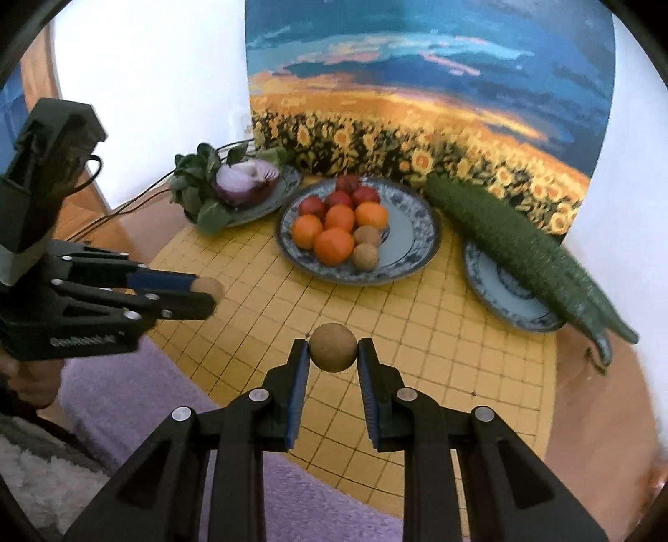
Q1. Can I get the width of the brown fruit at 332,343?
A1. I'd estimate 22 mm.

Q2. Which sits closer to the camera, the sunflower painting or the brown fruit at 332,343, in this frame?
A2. The brown fruit is in front.

